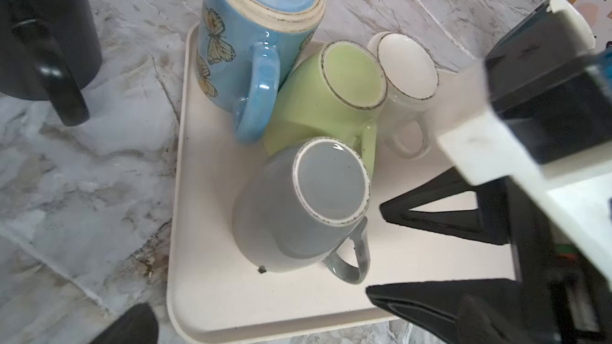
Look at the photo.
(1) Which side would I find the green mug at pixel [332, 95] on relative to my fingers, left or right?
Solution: To bring the tool in line with the green mug at pixel [332, 95], nudge it right.
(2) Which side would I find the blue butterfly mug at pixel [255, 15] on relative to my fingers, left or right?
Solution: To bring the tool in line with the blue butterfly mug at pixel [255, 15], nudge it left.
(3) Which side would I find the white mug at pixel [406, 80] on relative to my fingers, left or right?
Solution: To bring the tool in line with the white mug at pixel [406, 80], nudge it right.
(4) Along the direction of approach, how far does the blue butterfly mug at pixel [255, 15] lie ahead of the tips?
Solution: The approach-axis offset between the TCP and the blue butterfly mug at pixel [255, 15] is 5.6in.
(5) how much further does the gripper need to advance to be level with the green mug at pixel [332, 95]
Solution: The approach depth from the fingertips to the green mug at pixel [332, 95] is about 5.3in.
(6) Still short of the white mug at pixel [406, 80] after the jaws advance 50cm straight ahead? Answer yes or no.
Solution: No.
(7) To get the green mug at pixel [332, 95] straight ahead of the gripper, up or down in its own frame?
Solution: For pointing at the green mug at pixel [332, 95], the required vertical shift in gripper coordinates is up.
